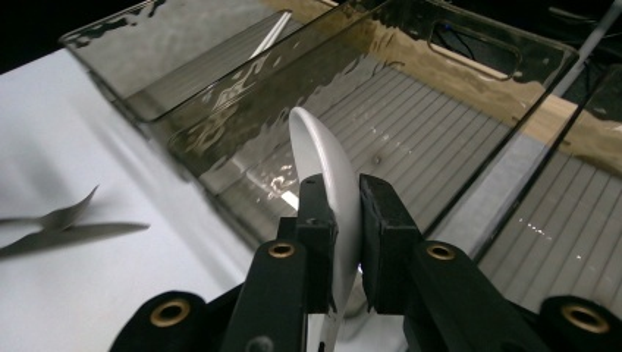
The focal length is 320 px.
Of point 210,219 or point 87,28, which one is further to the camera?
point 87,28

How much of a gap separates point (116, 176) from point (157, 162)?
1.46 inches

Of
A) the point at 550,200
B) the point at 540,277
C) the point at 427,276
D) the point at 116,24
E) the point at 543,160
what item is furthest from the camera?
the point at 116,24

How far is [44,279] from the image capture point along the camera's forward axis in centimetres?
23.3

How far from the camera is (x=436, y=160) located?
272 millimetres

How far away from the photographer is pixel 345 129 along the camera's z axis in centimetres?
29.8

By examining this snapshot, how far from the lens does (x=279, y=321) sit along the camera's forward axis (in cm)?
5.0

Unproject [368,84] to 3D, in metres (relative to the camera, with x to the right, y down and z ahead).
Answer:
(0.062, -0.097, 0.333)

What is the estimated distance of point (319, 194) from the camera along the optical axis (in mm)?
91

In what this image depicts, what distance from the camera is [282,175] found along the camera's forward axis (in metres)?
0.271

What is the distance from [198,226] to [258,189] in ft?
0.181

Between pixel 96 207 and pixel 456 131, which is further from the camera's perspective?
pixel 456 131

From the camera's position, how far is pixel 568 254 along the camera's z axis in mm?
219

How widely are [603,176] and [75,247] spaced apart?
421 mm

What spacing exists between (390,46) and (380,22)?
0.041 metres

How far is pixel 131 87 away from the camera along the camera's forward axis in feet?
1.120

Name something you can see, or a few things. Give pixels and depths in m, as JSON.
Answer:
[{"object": "spoon", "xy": [327, 156], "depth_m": 0.100}]

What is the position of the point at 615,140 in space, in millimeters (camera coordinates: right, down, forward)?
(240, -29, 249)
